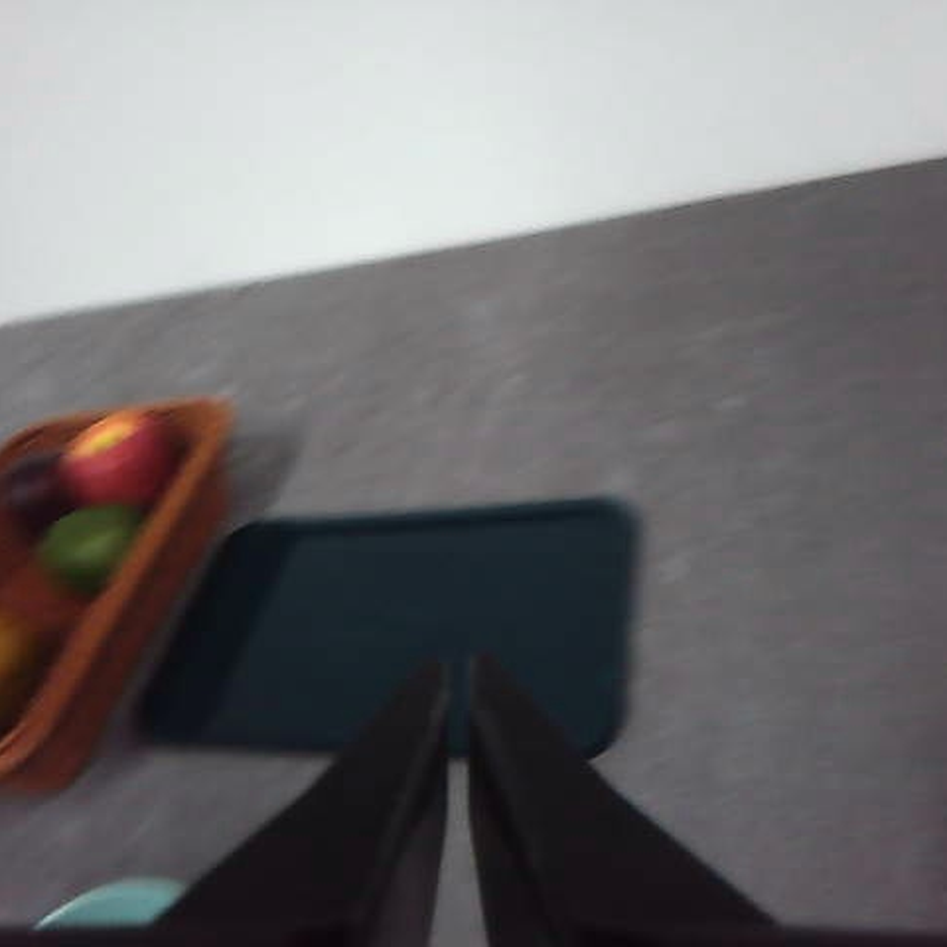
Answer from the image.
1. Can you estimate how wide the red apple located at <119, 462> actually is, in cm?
That'd be about 7.1 cm.
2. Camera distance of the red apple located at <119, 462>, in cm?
Depth: 56.3 cm.
